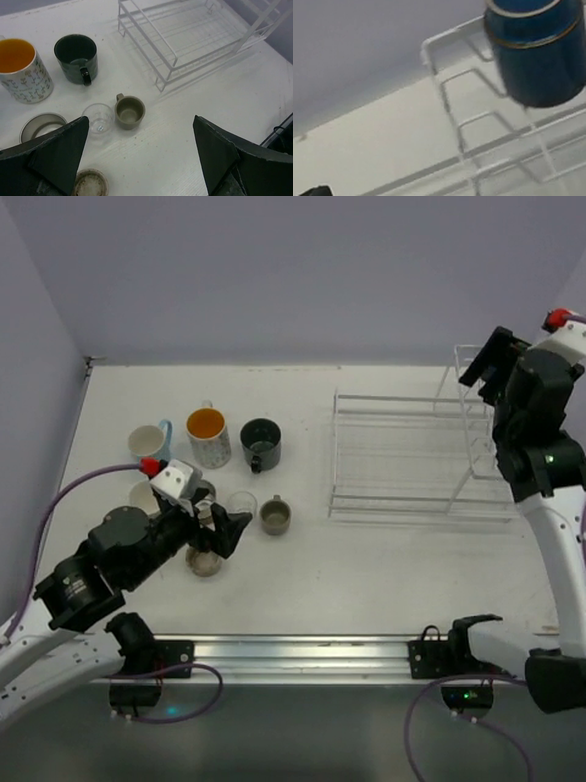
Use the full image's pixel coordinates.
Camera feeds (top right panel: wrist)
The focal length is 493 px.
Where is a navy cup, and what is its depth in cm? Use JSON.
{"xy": [538, 35], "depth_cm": 29.0}
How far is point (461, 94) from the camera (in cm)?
64.9
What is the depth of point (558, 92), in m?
0.326
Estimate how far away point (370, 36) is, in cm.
63.6
